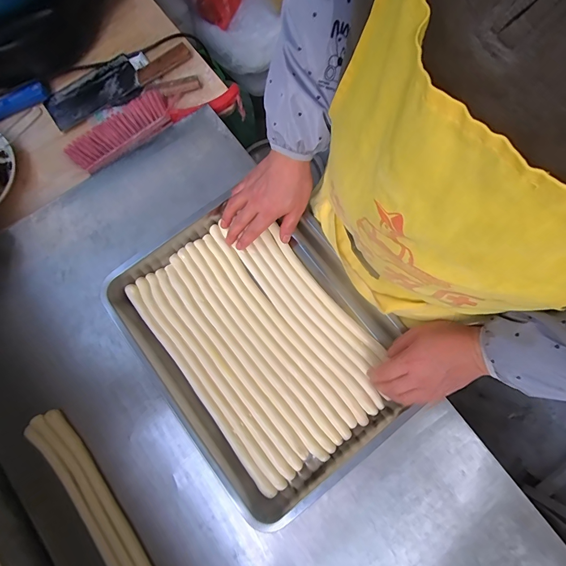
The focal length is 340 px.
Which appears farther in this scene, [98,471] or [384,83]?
[98,471]

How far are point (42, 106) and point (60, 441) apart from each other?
24.26 inches

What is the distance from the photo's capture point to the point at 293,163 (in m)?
0.471

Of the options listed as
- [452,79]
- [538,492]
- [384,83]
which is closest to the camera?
[452,79]

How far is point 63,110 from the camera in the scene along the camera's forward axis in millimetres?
663

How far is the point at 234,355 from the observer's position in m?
0.533

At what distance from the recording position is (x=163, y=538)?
1.613ft

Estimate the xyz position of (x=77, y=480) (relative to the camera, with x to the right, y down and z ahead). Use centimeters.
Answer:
(-30.4, 29.2, 49.5)

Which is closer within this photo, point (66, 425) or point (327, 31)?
point (327, 31)

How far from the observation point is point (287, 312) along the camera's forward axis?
0.550 meters

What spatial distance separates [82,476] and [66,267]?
12.61 inches

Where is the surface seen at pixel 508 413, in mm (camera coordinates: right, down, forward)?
(828, 478, 1239)

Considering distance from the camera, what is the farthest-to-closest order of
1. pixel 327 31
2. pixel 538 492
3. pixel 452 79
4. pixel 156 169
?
pixel 538 492, pixel 156 169, pixel 327 31, pixel 452 79

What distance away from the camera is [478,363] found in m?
0.409

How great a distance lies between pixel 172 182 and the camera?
0.605 meters

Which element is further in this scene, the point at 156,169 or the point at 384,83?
the point at 156,169

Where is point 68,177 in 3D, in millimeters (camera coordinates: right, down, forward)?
(-412, -203, 643)

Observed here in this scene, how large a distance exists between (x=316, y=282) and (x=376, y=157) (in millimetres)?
311

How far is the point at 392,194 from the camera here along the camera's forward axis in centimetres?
25.6

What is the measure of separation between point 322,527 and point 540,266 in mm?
480

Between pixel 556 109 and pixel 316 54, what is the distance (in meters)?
0.307

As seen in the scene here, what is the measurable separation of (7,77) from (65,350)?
520 millimetres

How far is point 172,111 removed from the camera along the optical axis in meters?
0.646
